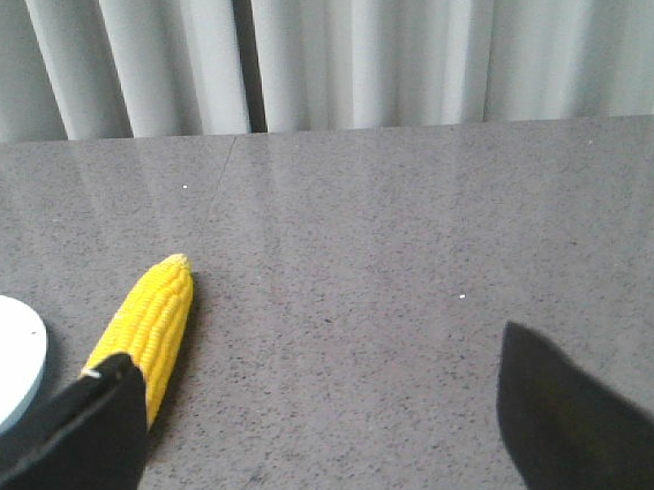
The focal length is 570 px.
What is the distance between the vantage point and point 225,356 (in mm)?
406

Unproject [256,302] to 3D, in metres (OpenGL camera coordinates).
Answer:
(-0.056, -0.046, -0.454)

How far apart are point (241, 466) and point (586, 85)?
617mm

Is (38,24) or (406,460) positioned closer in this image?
(406,460)

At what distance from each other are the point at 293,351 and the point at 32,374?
175 millimetres

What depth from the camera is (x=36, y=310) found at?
1.502 feet

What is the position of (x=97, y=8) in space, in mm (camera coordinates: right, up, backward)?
(-276, 285, -678)

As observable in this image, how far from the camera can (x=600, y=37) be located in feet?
2.21

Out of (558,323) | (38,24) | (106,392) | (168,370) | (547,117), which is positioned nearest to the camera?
(106,392)

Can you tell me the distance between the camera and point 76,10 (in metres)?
0.67

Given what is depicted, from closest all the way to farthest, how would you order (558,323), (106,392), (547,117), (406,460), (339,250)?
(106,392) → (406,460) → (558,323) → (339,250) → (547,117)

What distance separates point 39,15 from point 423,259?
0.53m

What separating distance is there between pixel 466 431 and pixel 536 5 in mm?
518

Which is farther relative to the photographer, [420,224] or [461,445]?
[420,224]

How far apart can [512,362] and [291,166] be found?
55.6 centimetres

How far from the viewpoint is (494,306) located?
0.44 m

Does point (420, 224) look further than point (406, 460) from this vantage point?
Yes

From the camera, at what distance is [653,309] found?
426 millimetres

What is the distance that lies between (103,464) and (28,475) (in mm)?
23

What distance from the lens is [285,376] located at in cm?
38.8

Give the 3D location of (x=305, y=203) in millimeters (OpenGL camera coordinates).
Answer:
(-22, 43, -579)

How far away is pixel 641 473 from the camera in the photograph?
0.234 ft

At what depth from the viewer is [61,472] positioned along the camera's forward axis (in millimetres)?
82
